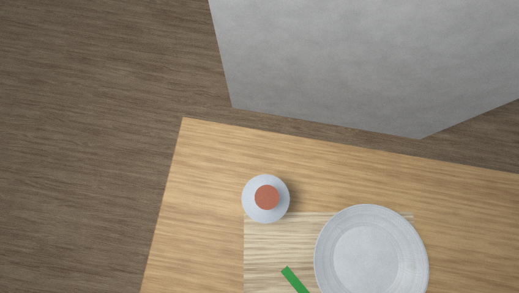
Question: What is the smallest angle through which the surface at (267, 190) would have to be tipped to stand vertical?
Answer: 90 deg.

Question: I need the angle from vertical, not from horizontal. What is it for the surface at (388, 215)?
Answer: 57 deg.

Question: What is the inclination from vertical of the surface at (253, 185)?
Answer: 36 deg.

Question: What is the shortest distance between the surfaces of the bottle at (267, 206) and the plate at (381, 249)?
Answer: 6.9 cm.

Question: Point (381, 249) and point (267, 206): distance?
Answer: 24.3 cm.

